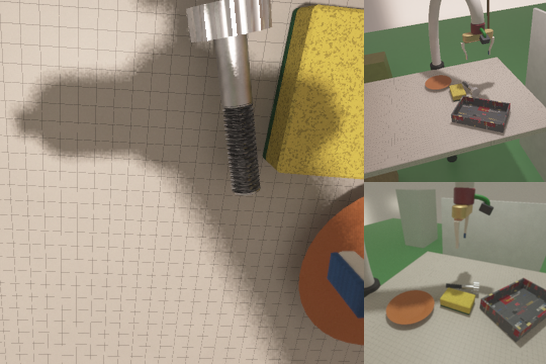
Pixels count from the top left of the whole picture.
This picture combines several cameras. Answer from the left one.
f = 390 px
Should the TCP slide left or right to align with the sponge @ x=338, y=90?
Right
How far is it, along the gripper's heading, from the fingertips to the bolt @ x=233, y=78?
5.4in
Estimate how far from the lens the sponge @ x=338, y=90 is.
9.4in
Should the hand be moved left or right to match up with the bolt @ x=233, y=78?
Right
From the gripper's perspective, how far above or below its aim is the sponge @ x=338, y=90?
1.4in up
